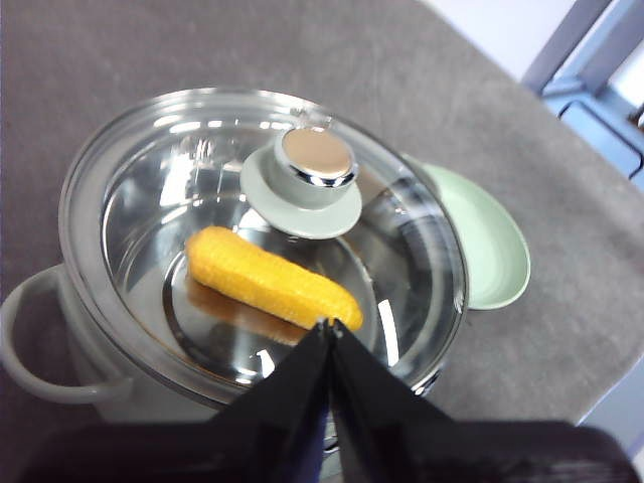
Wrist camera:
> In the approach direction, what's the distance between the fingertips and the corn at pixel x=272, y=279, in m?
0.155 m
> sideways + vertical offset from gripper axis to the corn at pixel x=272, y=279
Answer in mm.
37 mm left, 55 mm down
